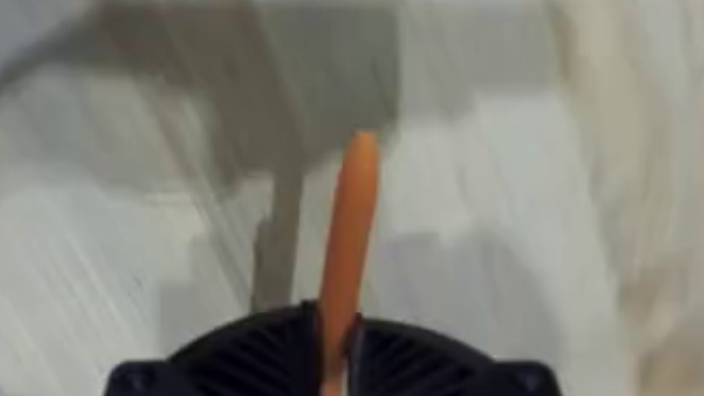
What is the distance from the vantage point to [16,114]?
0.830 feet

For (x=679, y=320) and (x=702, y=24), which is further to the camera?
(x=679, y=320)

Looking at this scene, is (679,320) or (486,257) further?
(679,320)

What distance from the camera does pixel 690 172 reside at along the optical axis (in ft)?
0.992

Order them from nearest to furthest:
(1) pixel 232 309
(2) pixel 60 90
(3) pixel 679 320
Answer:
(2) pixel 60 90 → (1) pixel 232 309 → (3) pixel 679 320

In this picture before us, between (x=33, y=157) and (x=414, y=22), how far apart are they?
0.134 m

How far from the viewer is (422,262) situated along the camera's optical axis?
293mm

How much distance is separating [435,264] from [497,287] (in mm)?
27

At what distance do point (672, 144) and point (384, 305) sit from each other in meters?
0.123

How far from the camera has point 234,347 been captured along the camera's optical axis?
173 millimetres

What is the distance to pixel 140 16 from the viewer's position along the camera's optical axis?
0.252m

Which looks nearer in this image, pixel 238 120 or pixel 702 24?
pixel 238 120

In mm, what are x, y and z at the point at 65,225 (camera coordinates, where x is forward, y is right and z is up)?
(265, -98, -10)

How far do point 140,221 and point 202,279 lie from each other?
0.099ft

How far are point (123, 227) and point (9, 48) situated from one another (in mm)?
68

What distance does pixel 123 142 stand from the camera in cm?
26.2

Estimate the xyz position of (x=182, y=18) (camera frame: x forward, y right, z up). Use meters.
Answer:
(0.255, -0.054, 0.057)

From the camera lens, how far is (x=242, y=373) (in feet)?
0.551

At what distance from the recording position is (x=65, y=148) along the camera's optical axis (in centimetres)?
25.9

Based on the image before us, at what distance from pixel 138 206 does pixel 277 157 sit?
5.1cm

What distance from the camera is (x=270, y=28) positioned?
0.854 ft

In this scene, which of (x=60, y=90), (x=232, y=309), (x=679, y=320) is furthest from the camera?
(x=679, y=320)

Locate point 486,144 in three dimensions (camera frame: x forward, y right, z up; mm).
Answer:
(285, 48, 19)
